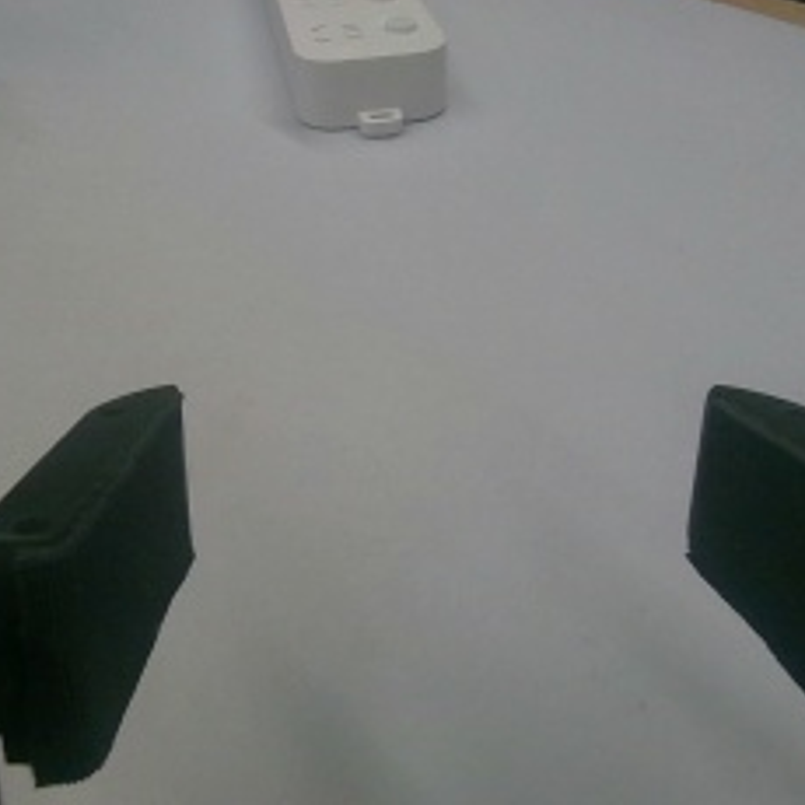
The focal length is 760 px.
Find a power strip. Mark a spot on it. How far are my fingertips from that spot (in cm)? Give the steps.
Where the fingertips would meet: pixel (415, 428), depth ≈ 11.2 cm
Power strip: pixel (351, 33), depth ≈ 33.2 cm
Ahead = object depth − fingertip depth = 33.2 − 11.2 = 22.0 cm
Right of the fingertips ≈ -1.1 cm
Down from the fingertips ≈ -16.0 cm
Total distance = √(ahead² + right² + down²) = √(22.0² + (-1.1)² + (-16.0)²) = 27.2 cm
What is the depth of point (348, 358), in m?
0.229
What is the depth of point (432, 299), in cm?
24.9
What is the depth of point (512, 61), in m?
0.384
